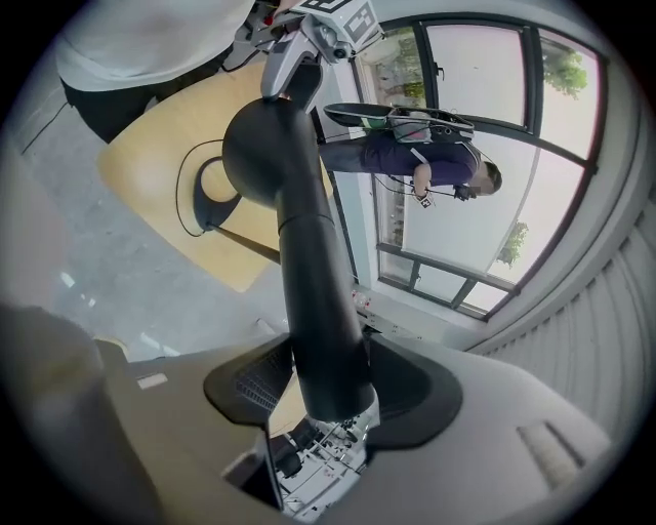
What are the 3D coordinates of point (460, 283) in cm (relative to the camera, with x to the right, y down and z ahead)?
(196.6, 36.9, 191.7)

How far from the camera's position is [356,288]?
9.971ft

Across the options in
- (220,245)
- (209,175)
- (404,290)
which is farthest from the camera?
(404,290)

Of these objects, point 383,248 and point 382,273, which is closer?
point 383,248

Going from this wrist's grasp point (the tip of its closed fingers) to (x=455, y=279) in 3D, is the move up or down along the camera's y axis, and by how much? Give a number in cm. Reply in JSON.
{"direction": "down", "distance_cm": 25.1}

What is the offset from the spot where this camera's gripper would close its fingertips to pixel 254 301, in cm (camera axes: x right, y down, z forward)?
(-74.9, 37.5, 131.8)

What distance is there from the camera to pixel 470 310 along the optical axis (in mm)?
2075

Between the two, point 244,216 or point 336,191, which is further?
point 336,191

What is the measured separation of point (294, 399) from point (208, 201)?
61.32 inches

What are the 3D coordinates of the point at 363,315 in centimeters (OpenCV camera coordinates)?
(65.8, 112.7, 296.1)

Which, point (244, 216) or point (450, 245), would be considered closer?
point (244, 216)

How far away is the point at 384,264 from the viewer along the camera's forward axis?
2.842m

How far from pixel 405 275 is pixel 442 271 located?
2.416ft

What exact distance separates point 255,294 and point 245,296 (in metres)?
0.109

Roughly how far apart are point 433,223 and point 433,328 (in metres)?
1.703

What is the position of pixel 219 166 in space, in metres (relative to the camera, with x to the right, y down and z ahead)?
(-0.312, -0.261, 0.342)

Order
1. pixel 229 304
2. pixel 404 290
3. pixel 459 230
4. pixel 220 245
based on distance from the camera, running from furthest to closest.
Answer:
1. pixel 404 290
2. pixel 459 230
3. pixel 229 304
4. pixel 220 245

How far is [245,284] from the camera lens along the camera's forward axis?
0.526 meters

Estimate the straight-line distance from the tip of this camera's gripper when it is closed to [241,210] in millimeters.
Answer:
479

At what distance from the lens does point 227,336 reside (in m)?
1.237

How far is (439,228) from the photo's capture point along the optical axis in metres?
1.658

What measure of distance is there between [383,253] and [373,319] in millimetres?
1272

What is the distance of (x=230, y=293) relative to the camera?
1.191 meters

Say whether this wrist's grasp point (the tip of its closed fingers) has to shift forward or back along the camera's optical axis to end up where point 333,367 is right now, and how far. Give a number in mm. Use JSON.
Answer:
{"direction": "back", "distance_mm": 43}

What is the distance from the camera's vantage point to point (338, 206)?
2.021m

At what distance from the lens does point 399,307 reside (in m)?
2.553

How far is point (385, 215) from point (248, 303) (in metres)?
2.051
